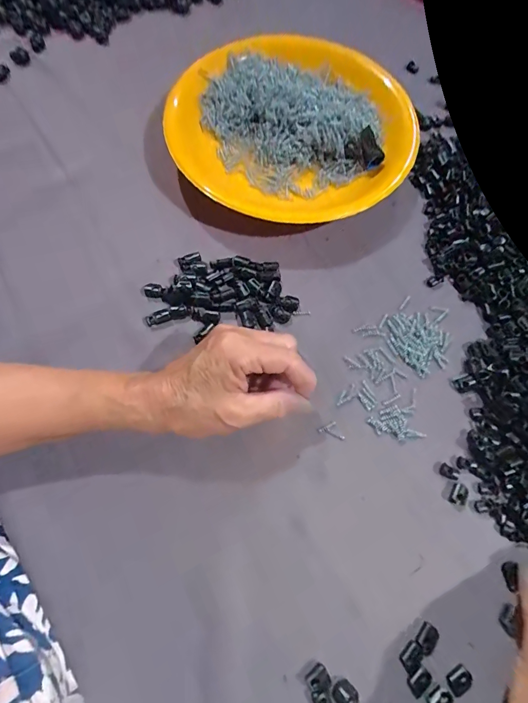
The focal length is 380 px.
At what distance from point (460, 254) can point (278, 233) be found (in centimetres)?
17.5

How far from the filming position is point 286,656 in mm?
250

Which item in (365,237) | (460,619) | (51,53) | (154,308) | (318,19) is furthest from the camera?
(318,19)

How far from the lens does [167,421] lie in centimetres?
25.9

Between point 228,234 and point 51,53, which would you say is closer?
point 228,234

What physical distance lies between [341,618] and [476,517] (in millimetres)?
125

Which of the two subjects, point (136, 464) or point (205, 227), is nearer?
point (136, 464)

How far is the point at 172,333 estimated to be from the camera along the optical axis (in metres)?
0.336

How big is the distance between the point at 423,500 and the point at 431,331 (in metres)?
0.144

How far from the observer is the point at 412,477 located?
298 millimetres

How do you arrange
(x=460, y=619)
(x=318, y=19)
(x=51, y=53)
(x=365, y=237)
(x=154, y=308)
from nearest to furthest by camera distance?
(x=460, y=619) < (x=154, y=308) < (x=365, y=237) < (x=51, y=53) < (x=318, y=19)

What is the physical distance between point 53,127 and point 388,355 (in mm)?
677

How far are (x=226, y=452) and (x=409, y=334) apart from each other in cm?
18.9

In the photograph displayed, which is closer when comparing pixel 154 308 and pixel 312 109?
pixel 154 308

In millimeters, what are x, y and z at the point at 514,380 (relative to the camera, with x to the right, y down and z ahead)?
(207, 24, 315)

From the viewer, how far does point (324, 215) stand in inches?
13.78

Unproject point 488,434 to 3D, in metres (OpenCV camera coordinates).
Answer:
(0.180, 0.067, 0.307)

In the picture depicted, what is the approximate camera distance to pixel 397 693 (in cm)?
24.7

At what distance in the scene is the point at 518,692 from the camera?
0.213 metres

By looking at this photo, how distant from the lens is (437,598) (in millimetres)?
271

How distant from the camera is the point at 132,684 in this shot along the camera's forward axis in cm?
23.0

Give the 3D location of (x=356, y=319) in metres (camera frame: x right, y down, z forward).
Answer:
(0.083, -0.029, 0.344)

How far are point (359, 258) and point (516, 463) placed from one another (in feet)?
0.716
